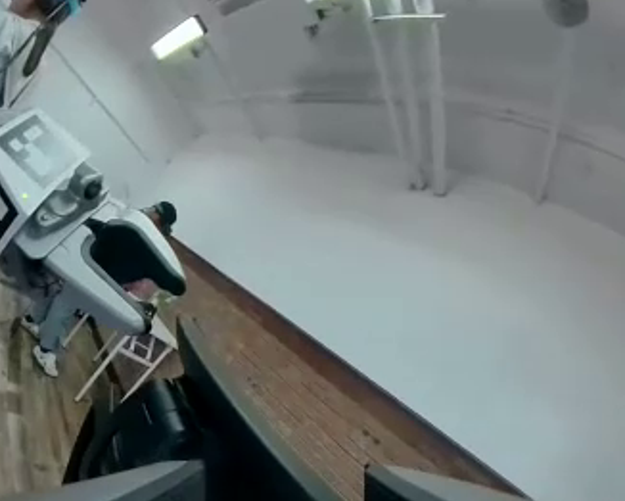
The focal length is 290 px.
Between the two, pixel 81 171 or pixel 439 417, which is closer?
pixel 81 171

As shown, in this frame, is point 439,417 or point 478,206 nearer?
point 439,417

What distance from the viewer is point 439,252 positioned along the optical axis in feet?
5.909

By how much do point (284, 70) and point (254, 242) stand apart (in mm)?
1682

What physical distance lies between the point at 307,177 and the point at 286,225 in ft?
1.974

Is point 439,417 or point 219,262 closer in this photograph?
point 439,417

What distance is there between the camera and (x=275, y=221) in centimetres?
252.7

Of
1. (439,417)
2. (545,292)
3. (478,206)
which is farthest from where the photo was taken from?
(478,206)

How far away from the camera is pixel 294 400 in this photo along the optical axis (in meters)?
1.527

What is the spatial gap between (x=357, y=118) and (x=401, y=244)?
50.45 inches

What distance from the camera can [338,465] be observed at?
122.4 centimetres

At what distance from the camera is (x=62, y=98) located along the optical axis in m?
3.057

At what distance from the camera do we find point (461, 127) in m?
1.963

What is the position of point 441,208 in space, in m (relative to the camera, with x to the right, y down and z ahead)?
(0.900, -0.316, 2.022)

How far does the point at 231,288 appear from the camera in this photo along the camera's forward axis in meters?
2.274

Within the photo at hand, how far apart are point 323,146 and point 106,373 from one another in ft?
9.977

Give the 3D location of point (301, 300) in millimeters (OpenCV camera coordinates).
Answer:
(-68, 329, 1917)

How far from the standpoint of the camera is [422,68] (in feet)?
5.831

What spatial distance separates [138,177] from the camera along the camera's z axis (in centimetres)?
417.1

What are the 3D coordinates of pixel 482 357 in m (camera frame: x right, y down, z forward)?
(0.879, 0.503, 1.317)

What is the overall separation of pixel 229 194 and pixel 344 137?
130.1 centimetres

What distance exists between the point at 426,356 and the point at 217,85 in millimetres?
3768

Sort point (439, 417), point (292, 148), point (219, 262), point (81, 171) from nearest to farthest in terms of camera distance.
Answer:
point (81, 171) < point (439, 417) < point (219, 262) < point (292, 148)
